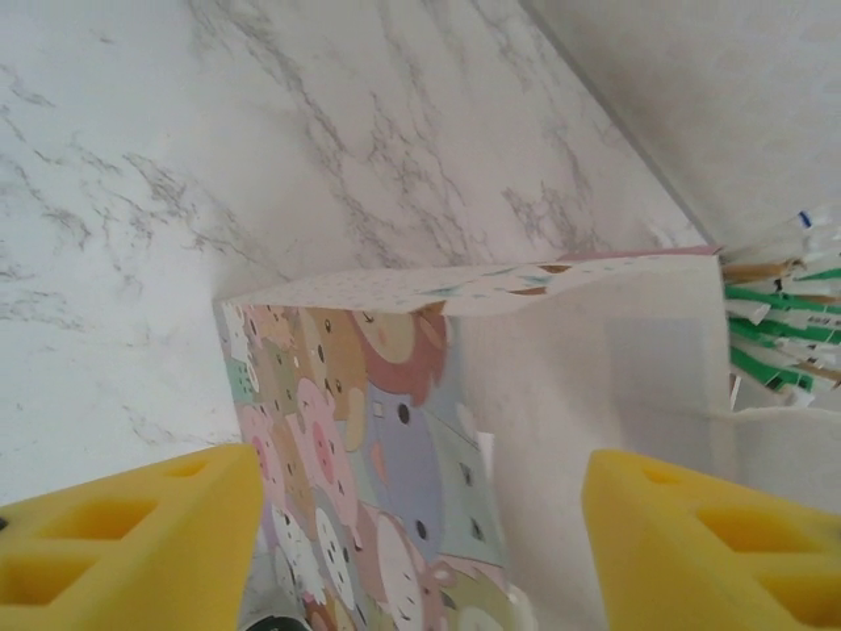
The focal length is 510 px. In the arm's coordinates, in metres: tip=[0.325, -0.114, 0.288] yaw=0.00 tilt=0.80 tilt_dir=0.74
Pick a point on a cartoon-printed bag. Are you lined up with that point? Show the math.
Cartoon-printed bag: at (351, 364)
Where the gripper would land if it went straight down: (158, 356)
Error right in the picture ≈ 0.024 m
Error up in the picture ≈ 0.012 m
Picture right, in the arm's axes = (cos(yaw), sin(yaw)) = (cos(0.00), sin(0.00)) = (1.000, 0.000)
Picture up, in the arm's axes = (-sin(yaw), cos(yaw)) = (0.000, 1.000)
Move = error right * picture right + error up * picture up = 0.024 * (1.000, 0.000) + 0.012 * (0.000, 1.000) = (0.024, 0.012) m
New position = tip + move = (0.325, -0.114) + (0.024, 0.012) = (0.349, -0.102) m
Length of the move = sqrt(0.024^2 + 0.012^2) = 0.027 m
Lined up (within 0.02 m)? 0.027 >= 0.02, so no
